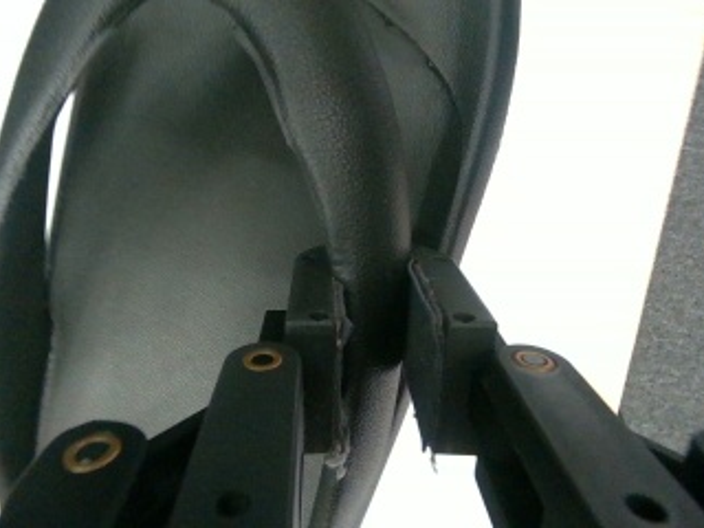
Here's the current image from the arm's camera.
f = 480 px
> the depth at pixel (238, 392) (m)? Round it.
~0.07 meters
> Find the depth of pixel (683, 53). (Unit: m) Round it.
~0.34 meters
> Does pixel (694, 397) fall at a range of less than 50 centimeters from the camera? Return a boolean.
False
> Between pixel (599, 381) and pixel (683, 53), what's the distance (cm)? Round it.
~23 centimeters
